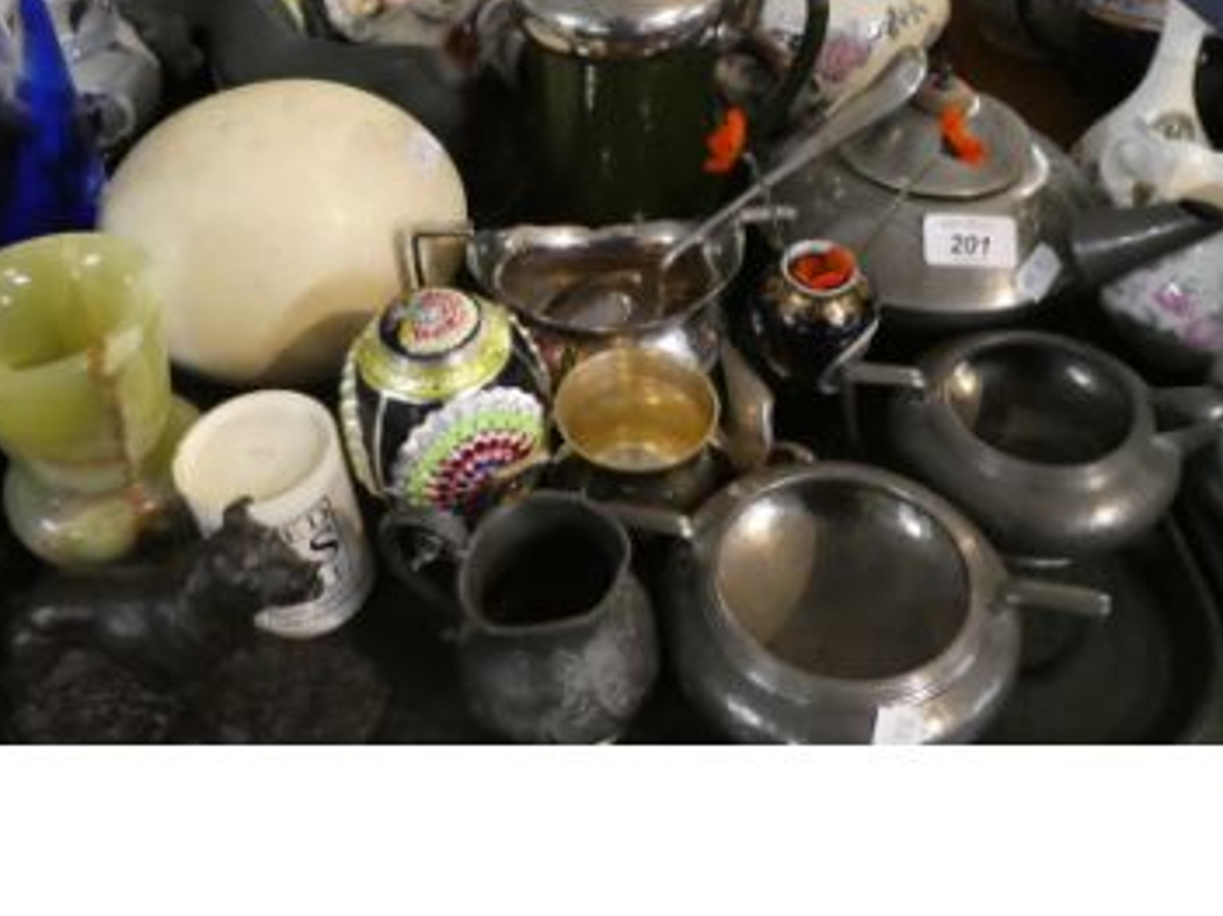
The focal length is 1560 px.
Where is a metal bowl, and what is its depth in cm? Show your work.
Pixel: (844, 611)
Opposite edges: (670, 590), (1102, 611)
Size in pixels = √((1102 - 670)² + (611 - 590)²) = 433 px
Physical size ≈ 15.9 cm
Distance from the camera = focal length × physical size / size in pixels = 1560 × 15.9 / 433 = 57.3 cm
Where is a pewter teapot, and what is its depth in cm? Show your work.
Pixel: (973, 214)
Opposite edges: (778, 186), (1221, 228)
Size in pixels = √((1221 - 778)² + (228 - 186)²) = 445 px
Physical size ≈ 19.2 cm
Distance from the camera = focal length × physical size / size in pixels = 1560 × 19.2 / 445 = 67.3 cm
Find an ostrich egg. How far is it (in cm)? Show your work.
Pixel: (280, 224)
Opposite edges: (162, 297), (430, 134)
Size in pixels = √((430 - 162)² + (297 - 134)²) = 314 px
Physical size ≈ 13.2 cm
Distance from the camera = focal length × physical size / size in pixels = 1560 × 13.2 / 314 = 65.6 cm
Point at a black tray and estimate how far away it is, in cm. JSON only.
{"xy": [1047, 701], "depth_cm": 58.6}
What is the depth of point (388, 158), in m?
0.68
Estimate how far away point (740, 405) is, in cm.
62.2
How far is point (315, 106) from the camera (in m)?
0.68
